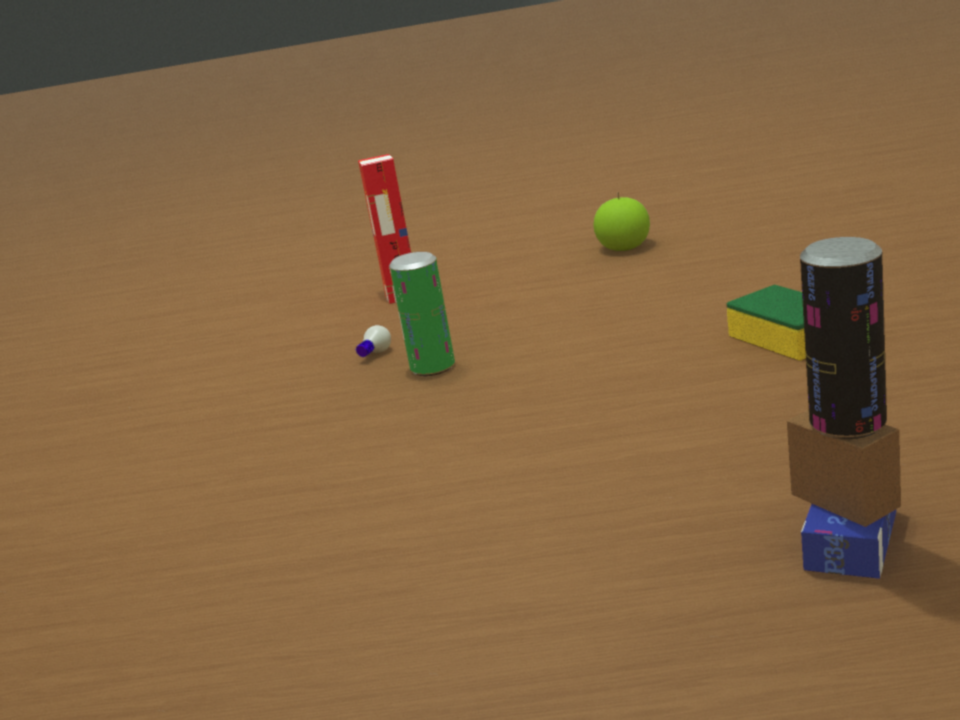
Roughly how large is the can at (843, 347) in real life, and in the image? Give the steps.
True span ≈ 13.9 cm
Edge pixels: (840, 237), (846, 438)
Apparent span = √((846 − 840)² + (438 − 237)²) = 201 px
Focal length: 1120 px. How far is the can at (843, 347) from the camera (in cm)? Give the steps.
Distance = focal length × true span ÷ apparent span = 1120 × 13.9 ÷ 201 = 77.5 cm
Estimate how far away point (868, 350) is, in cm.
75.9
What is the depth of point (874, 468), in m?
0.786
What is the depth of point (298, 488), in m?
1.072
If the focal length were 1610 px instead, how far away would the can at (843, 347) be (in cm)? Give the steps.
Distance = focal length × true span ÷ apparent span = 1610 × 13.9 ÷ 201 = 111.3 cm
